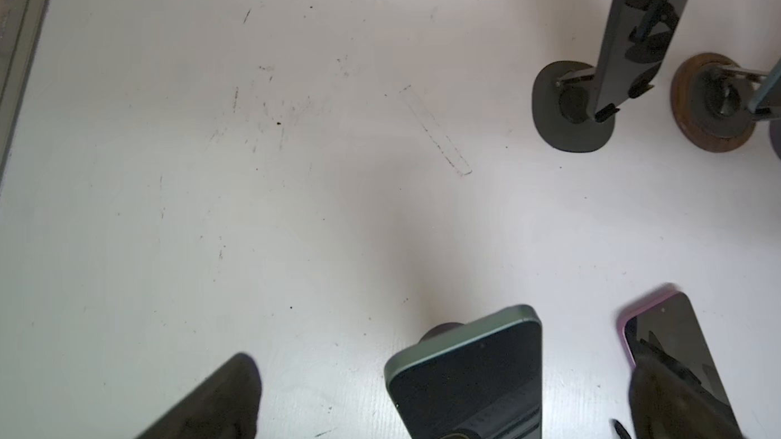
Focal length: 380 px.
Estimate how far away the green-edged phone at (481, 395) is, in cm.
17.4
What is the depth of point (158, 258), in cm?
28.0
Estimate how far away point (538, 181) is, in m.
0.33
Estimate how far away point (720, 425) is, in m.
0.07
